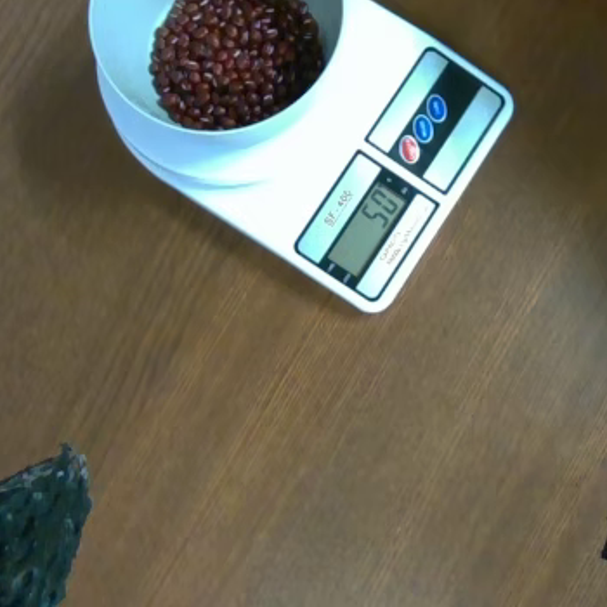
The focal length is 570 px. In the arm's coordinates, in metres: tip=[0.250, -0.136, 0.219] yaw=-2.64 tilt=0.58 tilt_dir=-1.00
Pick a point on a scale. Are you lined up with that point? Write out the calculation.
Scale: at (375, 162)
Going straight down, the gripper lands at: (374, 403)
Error right in the image ≈ 0.000 m
Error up in the image ≈ 0.135 m
Image right, in the arm's axes = (cos(yaw), sin(yaw)) = (cos(-2.64), sin(-2.64)) = (-0.877, -0.481)
Image up, in the arm's axes = (-sin(yaw), cos(yaw)) = (0.481, -0.877)
Move = error right × image right + error up × image up = 0.000 × (-0.877, -0.481) + 0.135 × (0.481, -0.877) = (0.065, -0.118) m
Goal = tip + move = (0.250, -0.136) + (0.065, -0.118) = (0.315, -0.254) m
Distance to move = √(0.065² + (-0.118)²) = 0.135 m
Lined up (within 0.02 m)? 0.135 ≥ 0.02, so no
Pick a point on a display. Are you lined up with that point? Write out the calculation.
Display: at (378, 214)
Going straight down, the gripper lands at: (374, 403)
Error right in the image ≈ 0.002 m
Error up in the image ≈ 0.106 m
Image right, in the arm's axes = (cos(yaw), sin(yaw)) = (cos(-2.64), sin(-2.64)) = (-0.877, -0.481)
Image up, in the arm's axes = (-sin(yaw), cos(yaw)) = (0.481, -0.877)
Move = error right × image right + error up × image up = 0.002 × (-0.877, -0.481) + 0.106 × (0.481, -0.877) = (0.049, -0.094) m
Goal = tip + move = (0.250, -0.136) + (0.049, -0.094) = (0.299, -0.230) m
Distance to move = √(0.049² + (-0.094)²) = 0.106 m
Lined up (within 0.02 m)? 0.106 ≥ 0.02, so no
